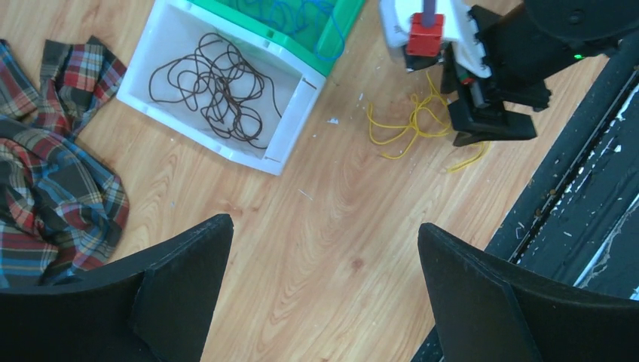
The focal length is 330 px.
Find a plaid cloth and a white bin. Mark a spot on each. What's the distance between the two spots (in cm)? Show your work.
Plaid cloth: pixel (62, 196), depth ≈ 40.1 cm
White bin: pixel (180, 22), depth ≈ 34.1 cm
Gap across the image ≈ 25.5 cm
Depth gap = 40.1 − 34.1 = 6.0 cm
Straight-line distance = √(gap across the image² + depth gap²) = √(25.5² + 6.0²) = 26.2 cm
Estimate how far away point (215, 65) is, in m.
0.377
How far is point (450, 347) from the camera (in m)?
0.106
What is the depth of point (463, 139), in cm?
31.4
